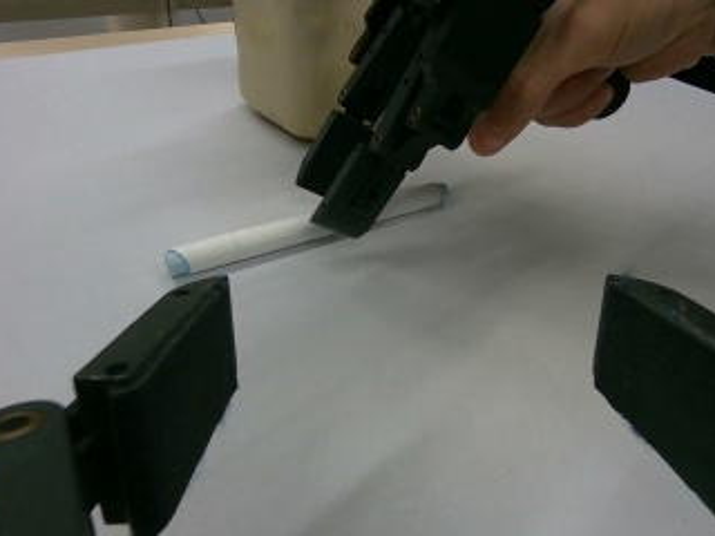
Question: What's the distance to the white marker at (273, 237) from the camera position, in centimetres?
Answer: About 21.7 centimetres.

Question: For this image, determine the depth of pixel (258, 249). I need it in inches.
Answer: About 8.4 inches.

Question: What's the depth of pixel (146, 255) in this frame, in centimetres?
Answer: About 21.3 centimetres.

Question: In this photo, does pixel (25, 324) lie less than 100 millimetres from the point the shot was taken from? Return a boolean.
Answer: False

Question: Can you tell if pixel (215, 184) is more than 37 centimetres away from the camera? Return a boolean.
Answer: False

